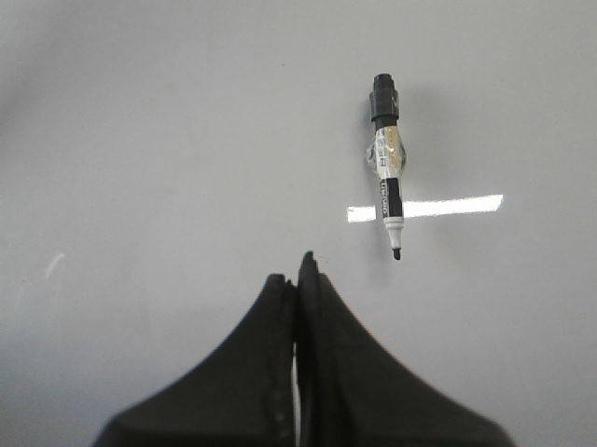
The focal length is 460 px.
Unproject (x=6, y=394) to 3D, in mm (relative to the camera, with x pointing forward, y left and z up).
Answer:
(357, 227, -149)

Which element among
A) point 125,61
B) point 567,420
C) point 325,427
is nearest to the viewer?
point 325,427

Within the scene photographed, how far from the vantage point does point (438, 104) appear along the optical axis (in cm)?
36.2

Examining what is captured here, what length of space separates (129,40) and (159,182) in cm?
12.3

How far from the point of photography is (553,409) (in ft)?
1.091

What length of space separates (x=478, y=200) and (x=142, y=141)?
270mm

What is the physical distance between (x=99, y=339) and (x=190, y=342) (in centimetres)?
7.2

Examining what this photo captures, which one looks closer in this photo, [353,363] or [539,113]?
[353,363]

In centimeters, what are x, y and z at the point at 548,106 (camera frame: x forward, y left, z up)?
(35.6, -19.2, 7.4)

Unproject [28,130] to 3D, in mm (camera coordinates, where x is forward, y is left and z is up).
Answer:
(378, 222, 59)

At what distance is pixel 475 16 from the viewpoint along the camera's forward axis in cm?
36.8

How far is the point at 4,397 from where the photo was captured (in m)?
0.357

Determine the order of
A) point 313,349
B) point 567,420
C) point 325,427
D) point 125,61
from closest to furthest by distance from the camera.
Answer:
point 325,427
point 313,349
point 567,420
point 125,61

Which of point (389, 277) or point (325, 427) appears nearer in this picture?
point (325, 427)

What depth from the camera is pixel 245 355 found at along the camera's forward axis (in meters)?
0.080

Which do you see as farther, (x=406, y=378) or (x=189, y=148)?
(x=189, y=148)

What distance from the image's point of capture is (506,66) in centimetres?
36.2

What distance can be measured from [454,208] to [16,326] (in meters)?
0.354

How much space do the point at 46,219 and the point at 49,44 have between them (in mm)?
147

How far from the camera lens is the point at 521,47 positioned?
363 mm

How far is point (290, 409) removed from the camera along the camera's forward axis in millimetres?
67

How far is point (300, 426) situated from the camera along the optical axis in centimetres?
10.3

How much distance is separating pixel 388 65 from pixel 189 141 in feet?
0.561
